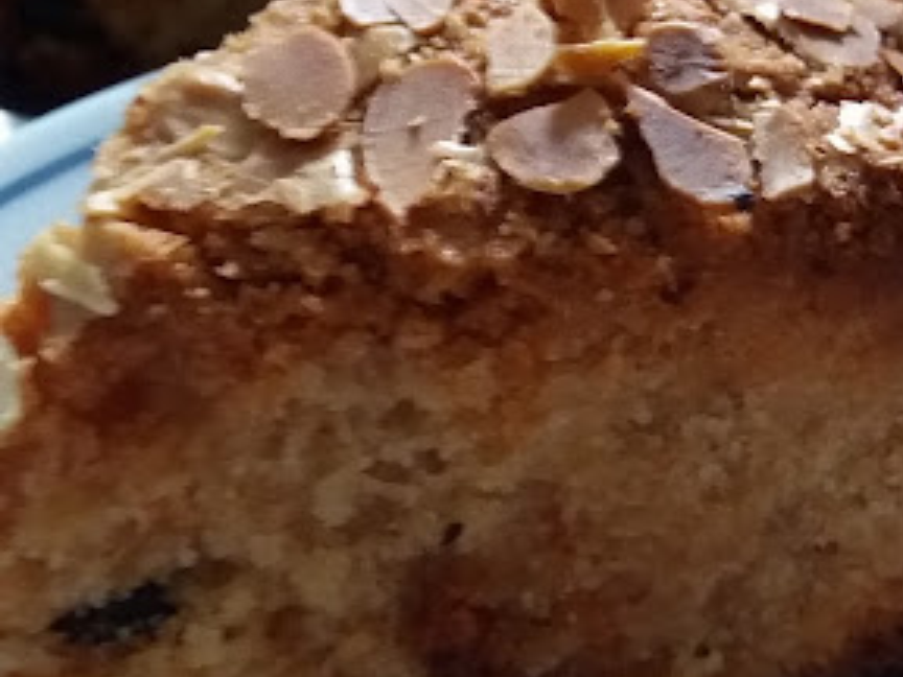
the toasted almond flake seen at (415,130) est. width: 0.009 m
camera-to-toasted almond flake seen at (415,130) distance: 0.286 m
